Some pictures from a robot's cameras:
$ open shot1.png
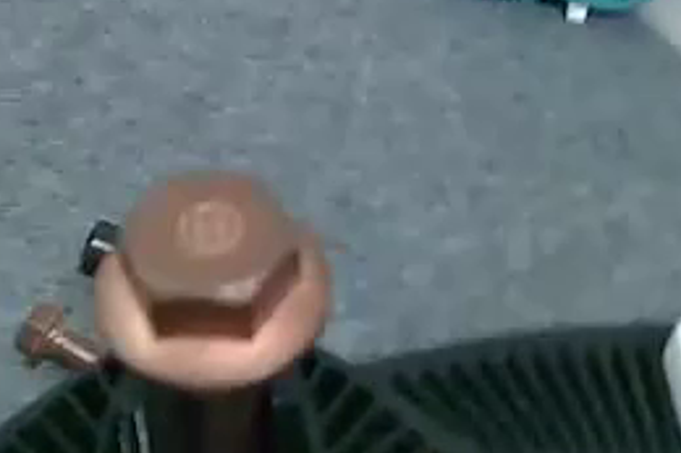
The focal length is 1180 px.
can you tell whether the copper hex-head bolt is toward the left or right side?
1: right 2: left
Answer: 2
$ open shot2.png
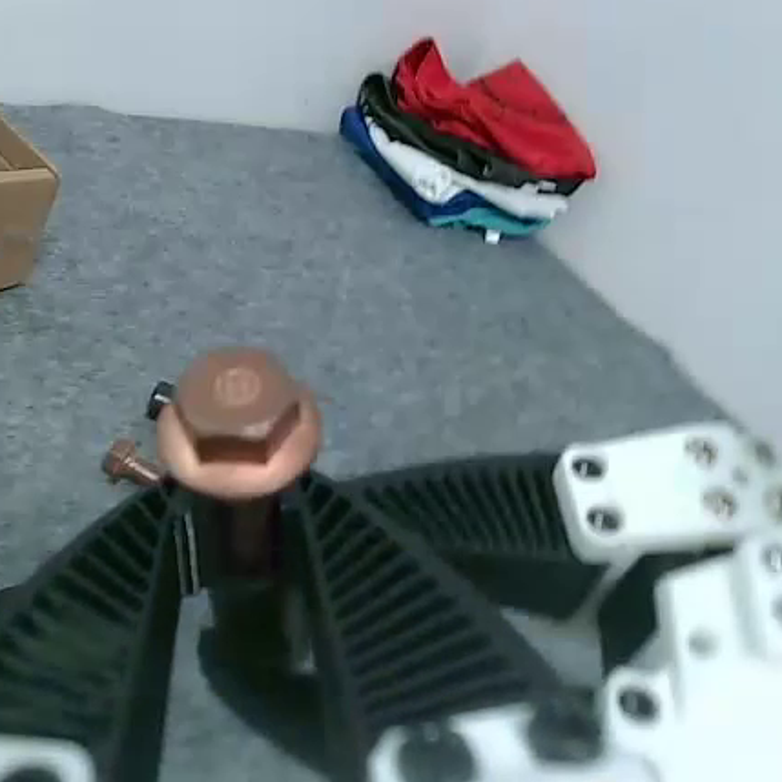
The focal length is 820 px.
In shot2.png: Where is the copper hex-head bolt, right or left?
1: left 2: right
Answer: 1
